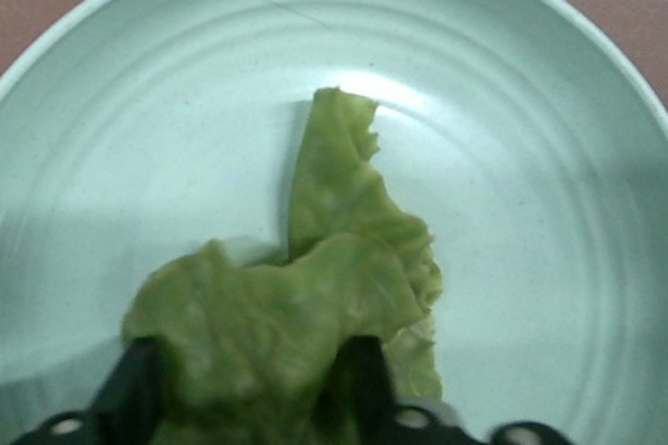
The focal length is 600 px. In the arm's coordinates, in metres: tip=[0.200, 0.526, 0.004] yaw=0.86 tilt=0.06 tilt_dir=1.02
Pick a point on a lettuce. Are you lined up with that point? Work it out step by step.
Lettuce: at (254, 436)
Spot straight below the gripper: (255, 362)
Offset right in the image ≈ -0.001 m
Offset up in the image ≈ -0.007 m
Image right, in the arm's axes = (cos(yaw), sin(yaw)) = (cos(0.86), sin(0.86)) = (0.652, 0.758)
Image up, in the arm's axes = (-sin(yaw), cos(yaw)) = (-0.758, 0.652)
Move = offset right × image right + offset up × image up = -0.001 × (0.652, 0.758) + (-0.007) × (-0.758, 0.652) = (0.005, -0.005) m
Target = tip + move = (0.200, 0.526) + (0.005, -0.005) = (0.205, 0.521) m
Distance to move = √(0.005² + (-0.005)²) = 0.007 m
Lined up (within 0.02 m)? 0.007 < 0.02, so yes
